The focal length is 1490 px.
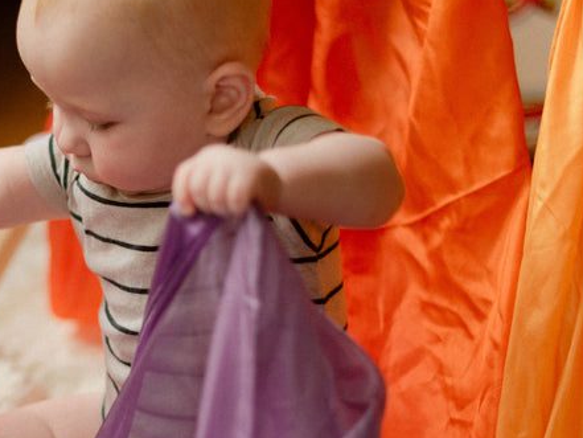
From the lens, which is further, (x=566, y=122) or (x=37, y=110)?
(x=37, y=110)

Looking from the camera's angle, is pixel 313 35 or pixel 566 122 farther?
pixel 313 35

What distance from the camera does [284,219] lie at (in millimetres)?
868

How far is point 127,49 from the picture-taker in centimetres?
78

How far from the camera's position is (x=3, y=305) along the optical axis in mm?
1306

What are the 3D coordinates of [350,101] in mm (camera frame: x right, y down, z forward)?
(42, -84, 1082)

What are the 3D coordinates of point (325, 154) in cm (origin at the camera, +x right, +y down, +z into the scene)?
(2, -3, 79)

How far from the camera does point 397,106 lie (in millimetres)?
1063

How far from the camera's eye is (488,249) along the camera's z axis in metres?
1.03

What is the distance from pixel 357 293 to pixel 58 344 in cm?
28

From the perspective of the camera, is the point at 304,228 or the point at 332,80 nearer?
the point at 304,228

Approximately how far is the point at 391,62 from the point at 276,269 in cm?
39

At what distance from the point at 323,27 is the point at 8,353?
1.27ft

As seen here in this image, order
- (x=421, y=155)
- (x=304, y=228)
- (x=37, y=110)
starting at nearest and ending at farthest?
(x=304, y=228)
(x=421, y=155)
(x=37, y=110)

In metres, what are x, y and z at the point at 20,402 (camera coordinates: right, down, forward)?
(-0.21, 0.14, 1.16)

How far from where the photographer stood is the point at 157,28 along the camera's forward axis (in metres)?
0.79

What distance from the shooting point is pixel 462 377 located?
1026mm

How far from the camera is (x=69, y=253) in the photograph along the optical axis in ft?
3.93

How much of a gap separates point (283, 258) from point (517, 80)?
368mm

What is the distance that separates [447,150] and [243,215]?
35 centimetres

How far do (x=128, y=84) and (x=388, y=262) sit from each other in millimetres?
331

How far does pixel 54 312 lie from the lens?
1.25 metres

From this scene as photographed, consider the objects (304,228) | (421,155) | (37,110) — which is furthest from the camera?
(37,110)
